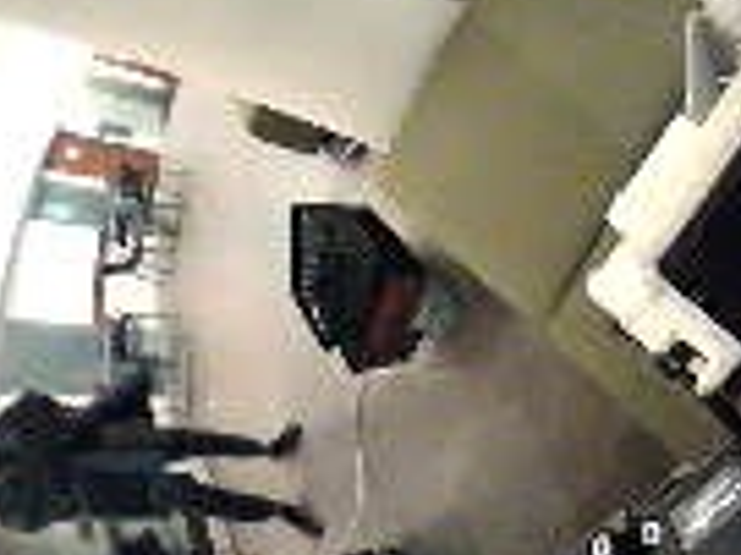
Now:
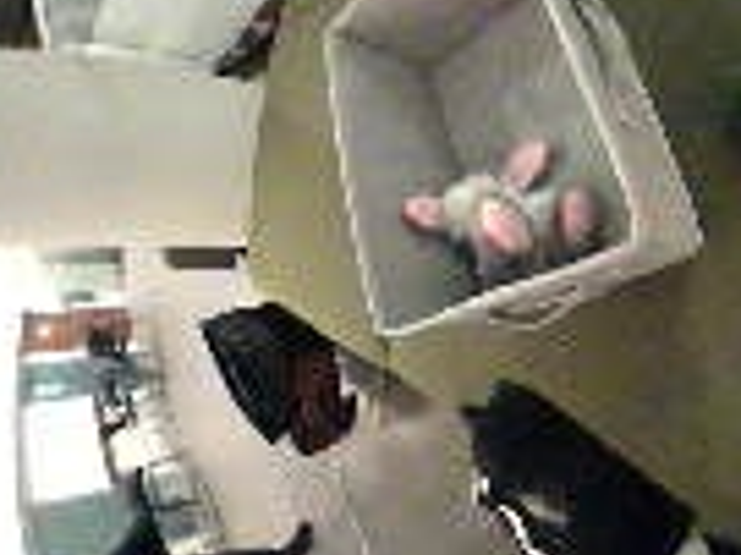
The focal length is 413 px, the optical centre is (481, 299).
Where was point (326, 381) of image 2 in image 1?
[401, 308]
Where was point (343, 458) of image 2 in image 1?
[381, 383]
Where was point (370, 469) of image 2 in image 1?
[399, 400]
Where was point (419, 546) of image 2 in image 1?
[421, 486]
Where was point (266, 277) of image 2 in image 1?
[407, 186]
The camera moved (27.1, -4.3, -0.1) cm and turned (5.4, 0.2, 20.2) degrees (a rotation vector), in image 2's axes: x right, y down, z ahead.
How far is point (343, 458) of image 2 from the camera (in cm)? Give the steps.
Match in image 1: (381, 383)
Lens distortion: too large to triangulate
Estimated depth ~ 156.6 cm
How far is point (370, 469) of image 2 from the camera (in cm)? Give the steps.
Match in image 1: (399, 400)
Lens distortion: too large to triangulate
Estimated depth ~ 144.7 cm
